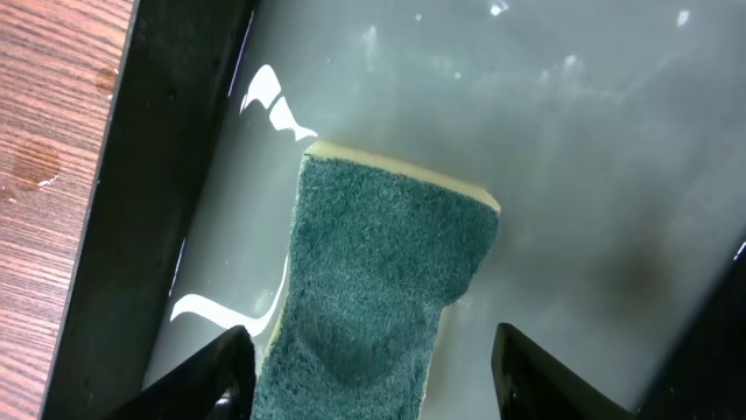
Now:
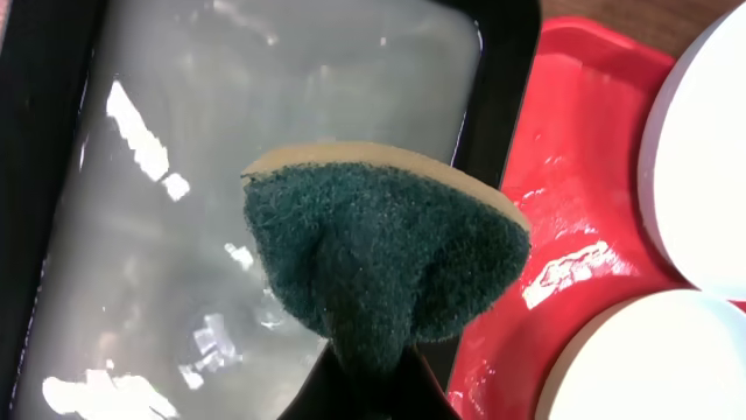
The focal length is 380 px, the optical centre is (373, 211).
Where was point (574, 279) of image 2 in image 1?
out of view
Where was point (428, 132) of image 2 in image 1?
[721, 178]
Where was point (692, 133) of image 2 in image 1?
out of view
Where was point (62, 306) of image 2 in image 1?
[184, 333]
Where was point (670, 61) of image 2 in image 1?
out of view
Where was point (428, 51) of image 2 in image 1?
out of view
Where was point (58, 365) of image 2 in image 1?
hidden
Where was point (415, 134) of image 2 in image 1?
[696, 180]
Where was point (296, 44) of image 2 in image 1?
[535, 18]
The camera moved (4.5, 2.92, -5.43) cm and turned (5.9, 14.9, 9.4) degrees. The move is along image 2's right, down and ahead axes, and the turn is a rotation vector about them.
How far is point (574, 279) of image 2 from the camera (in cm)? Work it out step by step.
Match in image 1: out of view, so can't triangulate
Depth by eye ≈ 22.7 cm
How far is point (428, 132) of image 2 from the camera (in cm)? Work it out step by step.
Match in image 1: (721, 178)
Lens distortion: small
Without the rotation = (721, 178) rotated by (-5.9, -14.9, -9.4) degrees = (565, 180)
Parallax in x = 565 - 428 = 137 px
Pixels from centre = 565 - 373 = 192 px
Depth = (focal length · move right - pixels from centre · move ahead) / parallax = (380 · 4.5 - 192 · (-5.43)) / 137 = (1710 - (-1042.56)) / 137 = 2752.56 / 137 = 20.1 cm
